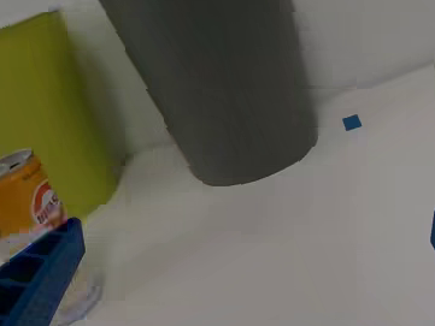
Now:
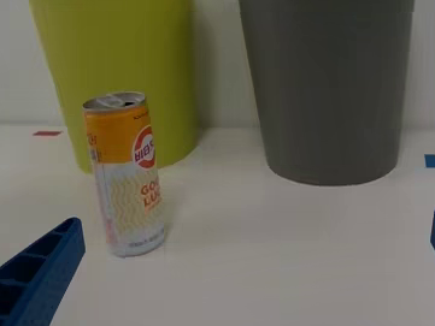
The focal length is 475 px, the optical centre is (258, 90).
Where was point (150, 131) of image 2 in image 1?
[48, 187]
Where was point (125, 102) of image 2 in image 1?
[11, 165]
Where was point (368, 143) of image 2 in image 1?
[283, 126]
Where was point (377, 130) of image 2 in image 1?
[288, 110]
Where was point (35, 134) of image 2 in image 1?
out of view
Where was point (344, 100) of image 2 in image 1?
[245, 91]
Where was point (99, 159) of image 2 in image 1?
out of view
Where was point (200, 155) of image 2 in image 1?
[125, 190]
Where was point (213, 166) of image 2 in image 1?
[141, 197]
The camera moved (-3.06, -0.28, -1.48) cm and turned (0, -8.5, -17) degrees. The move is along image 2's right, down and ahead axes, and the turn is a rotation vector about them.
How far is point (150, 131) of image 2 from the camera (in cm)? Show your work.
Match in image 1: (48, 187)
Lens distortion: small
Without the rotation = (48, 187) rotated by (0, 8.5, 17) degrees = (109, 130)
Shift in x = 109 - 150 = -41 px
Pixels from centre = 109 - 258 = -149 px
Depth = (focal length × move right - pixels from centre × move ahead) / shift = (475 × (-3.06) - (-149) × (-1.48)) / (-41) = (-1453.5 - 220.52) / (-41) = -1674.02 / (-41) = 40.8 cm
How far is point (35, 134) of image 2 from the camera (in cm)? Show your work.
Match in image 1: out of view, so can't triangulate
Estimated depth ≈ 73.3 cm
